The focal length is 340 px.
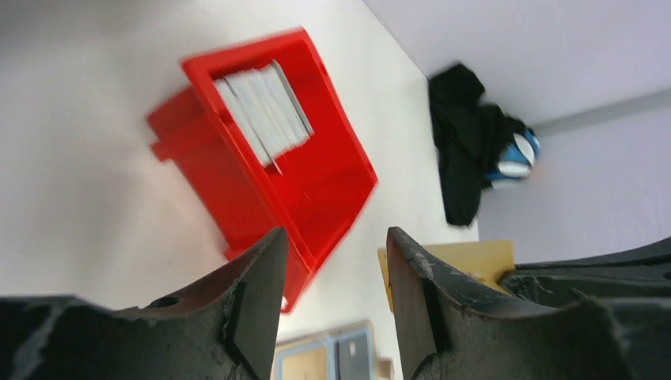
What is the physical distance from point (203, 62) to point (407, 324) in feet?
0.539

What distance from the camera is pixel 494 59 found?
62.1 cm

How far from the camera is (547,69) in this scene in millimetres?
629

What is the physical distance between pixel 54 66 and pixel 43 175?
64 millimetres

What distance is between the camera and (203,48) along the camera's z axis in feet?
0.905

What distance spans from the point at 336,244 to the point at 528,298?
0.149 meters

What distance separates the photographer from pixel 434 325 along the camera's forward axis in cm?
7.2

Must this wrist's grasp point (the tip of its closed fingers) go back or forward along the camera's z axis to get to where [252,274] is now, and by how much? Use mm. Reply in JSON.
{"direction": "back", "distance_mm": 58}

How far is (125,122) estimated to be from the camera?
0.218 metres

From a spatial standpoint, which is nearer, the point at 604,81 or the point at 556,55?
the point at 556,55

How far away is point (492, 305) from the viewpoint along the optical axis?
66 mm

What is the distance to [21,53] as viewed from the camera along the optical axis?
0.601 feet

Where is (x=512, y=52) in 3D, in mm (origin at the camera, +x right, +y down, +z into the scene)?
(303, -245, 600)

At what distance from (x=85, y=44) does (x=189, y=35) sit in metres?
0.078

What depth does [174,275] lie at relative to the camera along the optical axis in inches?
8.86

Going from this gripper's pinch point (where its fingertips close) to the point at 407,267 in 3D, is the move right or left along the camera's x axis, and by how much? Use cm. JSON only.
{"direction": "right", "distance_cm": 2.1}

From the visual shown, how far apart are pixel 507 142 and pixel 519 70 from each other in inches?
6.40

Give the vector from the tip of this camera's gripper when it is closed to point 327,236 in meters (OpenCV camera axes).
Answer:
(-0.010, 0.020, 0.143)

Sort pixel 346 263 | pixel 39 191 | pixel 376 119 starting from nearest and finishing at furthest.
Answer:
pixel 39 191 → pixel 346 263 → pixel 376 119

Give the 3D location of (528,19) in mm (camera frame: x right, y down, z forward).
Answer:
(293, -268, 530)

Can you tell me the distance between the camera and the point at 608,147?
0.717 metres

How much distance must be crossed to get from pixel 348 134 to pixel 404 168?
26.1 centimetres

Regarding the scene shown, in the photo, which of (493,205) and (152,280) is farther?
(493,205)

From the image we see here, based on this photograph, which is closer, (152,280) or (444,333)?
(444,333)

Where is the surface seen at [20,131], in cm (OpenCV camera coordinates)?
(-16.7, -3.1, 17.7)

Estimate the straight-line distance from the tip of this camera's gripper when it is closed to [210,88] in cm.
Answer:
10.4

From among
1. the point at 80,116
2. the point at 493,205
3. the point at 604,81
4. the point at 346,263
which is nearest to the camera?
the point at 80,116
